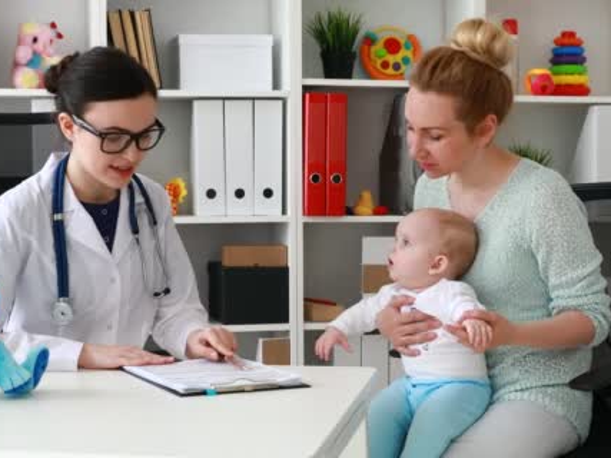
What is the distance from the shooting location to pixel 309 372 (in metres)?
1.77

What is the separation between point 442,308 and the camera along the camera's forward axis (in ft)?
6.55

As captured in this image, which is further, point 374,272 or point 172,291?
point 374,272

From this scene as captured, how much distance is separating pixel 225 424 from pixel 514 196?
0.91 meters

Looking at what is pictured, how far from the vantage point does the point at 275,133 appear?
3.43 m

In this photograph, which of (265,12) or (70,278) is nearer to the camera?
(70,278)

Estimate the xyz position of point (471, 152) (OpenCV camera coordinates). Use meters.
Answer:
(0.32, -0.15, 2.12)

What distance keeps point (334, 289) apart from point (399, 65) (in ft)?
2.63

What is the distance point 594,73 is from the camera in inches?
155

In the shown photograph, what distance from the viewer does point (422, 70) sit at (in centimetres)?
210

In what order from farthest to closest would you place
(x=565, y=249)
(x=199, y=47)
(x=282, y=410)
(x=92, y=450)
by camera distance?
(x=199, y=47) → (x=565, y=249) → (x=282, y=410) → (x=92, y=450)

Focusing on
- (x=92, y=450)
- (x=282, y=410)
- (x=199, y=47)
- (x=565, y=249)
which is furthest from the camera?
(x=199, y=47)

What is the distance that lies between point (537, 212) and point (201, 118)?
5.18 feet

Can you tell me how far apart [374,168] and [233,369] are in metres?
2.09

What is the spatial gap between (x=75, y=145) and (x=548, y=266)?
2.99ft

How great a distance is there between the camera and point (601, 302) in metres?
2.01

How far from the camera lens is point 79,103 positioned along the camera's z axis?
2047 mm

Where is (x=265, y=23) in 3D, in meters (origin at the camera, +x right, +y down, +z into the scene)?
(-0.14, -0.70, 3.75)

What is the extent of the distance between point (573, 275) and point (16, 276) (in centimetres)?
101

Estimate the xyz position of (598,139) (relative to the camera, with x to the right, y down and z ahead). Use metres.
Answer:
(0.96, -0.29, 3.59)

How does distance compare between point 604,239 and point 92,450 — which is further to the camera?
point 604,239

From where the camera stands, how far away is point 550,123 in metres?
3.93

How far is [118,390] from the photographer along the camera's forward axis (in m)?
1.63
